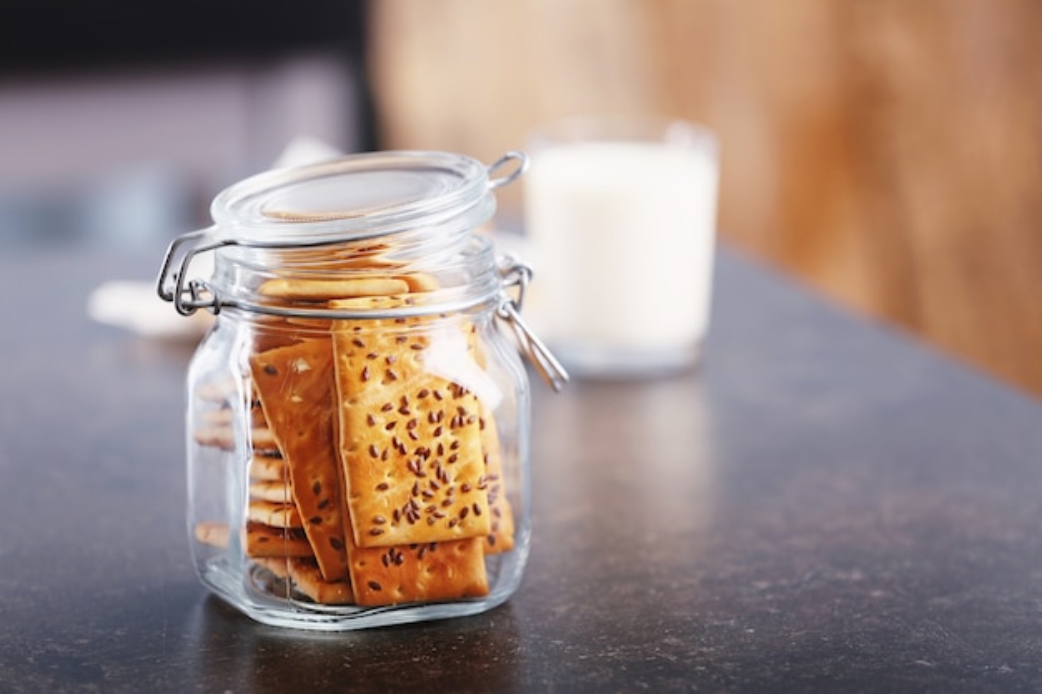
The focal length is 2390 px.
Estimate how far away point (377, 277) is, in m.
0.676
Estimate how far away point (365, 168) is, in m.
0.725
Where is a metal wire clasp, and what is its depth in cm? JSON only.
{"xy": [521, 327], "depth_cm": 71.9}
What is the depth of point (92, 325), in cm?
106.0
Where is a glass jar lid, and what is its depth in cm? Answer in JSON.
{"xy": [358, 198], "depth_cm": 71.0}
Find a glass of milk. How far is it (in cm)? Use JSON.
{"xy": [623, 242], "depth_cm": 100.1}
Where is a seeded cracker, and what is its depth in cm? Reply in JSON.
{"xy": [405, 436], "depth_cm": 67.1}
